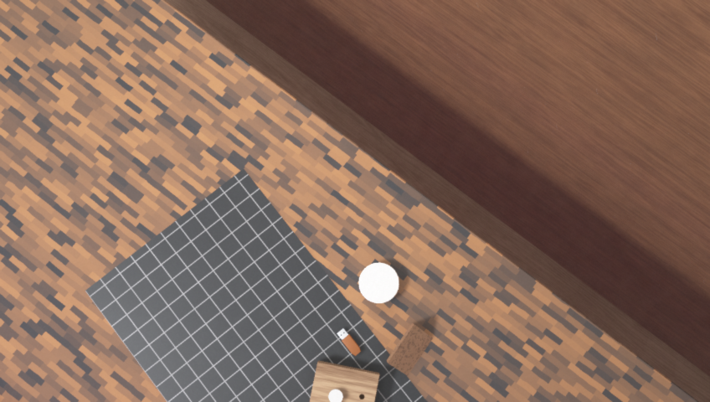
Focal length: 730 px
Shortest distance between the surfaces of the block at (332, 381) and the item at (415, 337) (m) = 0.020 metres
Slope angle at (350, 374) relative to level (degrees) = 0 deg
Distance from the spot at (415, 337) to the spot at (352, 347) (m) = 0.094 metres
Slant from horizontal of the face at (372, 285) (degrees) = 0 deg
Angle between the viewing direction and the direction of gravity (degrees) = 8 deg
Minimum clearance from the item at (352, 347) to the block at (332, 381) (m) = 0.017 metres
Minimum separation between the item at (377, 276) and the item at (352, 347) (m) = 0.054 metres
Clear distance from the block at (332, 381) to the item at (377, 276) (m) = 0.098 metres
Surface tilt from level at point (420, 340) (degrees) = 50 deg
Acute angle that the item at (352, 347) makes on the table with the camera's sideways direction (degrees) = 51 deg
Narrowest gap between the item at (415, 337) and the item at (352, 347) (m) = 0.040 metres
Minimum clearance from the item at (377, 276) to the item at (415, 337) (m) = 0.047 metres
